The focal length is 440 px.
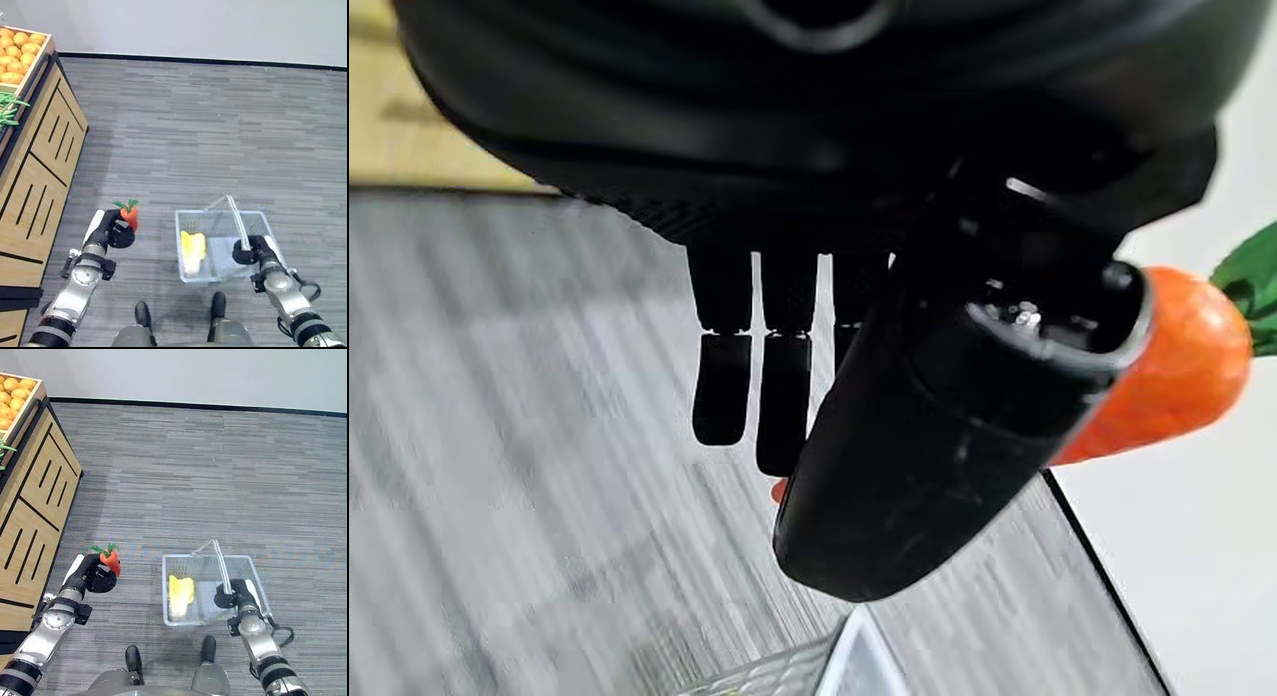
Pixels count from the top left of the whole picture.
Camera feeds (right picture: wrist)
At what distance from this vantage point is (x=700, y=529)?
0.747 metres

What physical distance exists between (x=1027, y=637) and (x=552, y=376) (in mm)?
1415

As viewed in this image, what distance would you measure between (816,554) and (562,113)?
79mm

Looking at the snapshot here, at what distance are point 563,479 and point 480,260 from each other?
0.361 m

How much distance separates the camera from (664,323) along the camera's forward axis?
33.70 inches

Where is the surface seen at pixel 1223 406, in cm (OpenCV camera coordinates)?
(8.5, 0.9, 9.7)

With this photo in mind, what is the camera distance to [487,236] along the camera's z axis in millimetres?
694

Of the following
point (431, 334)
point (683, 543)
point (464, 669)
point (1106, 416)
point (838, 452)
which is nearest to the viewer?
point (838, 452)

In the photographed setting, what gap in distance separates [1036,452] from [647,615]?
0.746 m

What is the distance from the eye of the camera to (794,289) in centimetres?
14.5

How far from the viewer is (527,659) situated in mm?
533

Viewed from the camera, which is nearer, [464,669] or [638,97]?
[638,97]

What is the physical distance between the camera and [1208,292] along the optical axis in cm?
9.5

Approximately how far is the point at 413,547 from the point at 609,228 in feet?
1.943

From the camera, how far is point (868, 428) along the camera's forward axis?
0.210 ft

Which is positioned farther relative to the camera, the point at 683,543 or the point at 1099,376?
the point at 683,543

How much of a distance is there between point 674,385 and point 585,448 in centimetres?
18.9

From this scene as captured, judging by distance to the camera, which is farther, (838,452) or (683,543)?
(683,543)

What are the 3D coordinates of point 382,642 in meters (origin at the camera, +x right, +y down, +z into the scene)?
(-0.479, 0.291, 0.454)

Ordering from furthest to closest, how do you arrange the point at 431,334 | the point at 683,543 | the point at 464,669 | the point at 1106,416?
the point at 683,543
the point at 431,334
the point at 464,669
the point at 1106,416

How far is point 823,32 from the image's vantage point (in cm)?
4.3

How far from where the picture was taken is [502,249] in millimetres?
704

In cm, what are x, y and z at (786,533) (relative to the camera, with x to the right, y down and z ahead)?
(-1.0, 3.4, 9.1)
